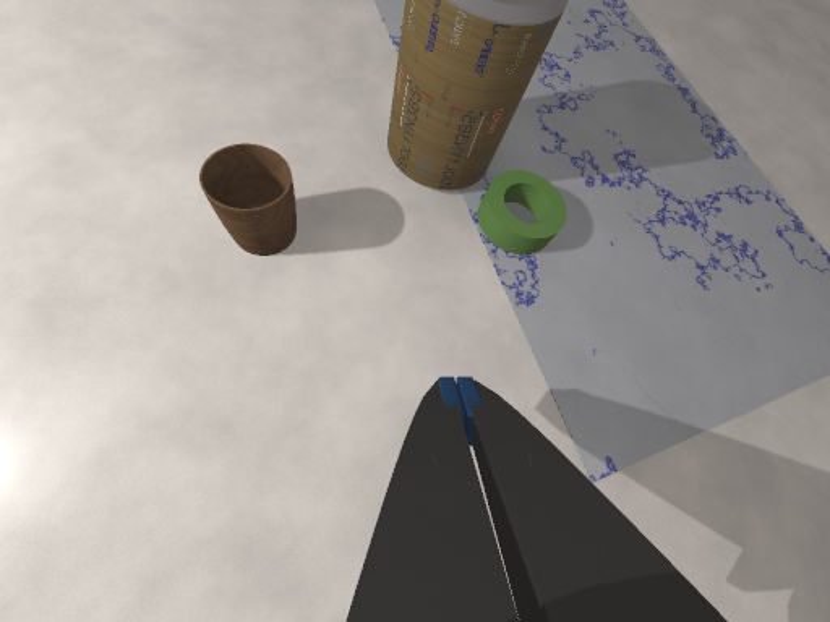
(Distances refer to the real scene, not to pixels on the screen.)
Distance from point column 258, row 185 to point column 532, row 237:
0.163 metres
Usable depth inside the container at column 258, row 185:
0.041 metres
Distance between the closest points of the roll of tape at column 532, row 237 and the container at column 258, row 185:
0.115 metres
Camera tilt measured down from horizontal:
65°
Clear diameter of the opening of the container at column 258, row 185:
0.039 metres
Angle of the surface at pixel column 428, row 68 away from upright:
0°
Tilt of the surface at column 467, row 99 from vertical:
0°
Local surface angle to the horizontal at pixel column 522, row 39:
90°
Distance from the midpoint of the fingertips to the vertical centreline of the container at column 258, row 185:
0.140 metres
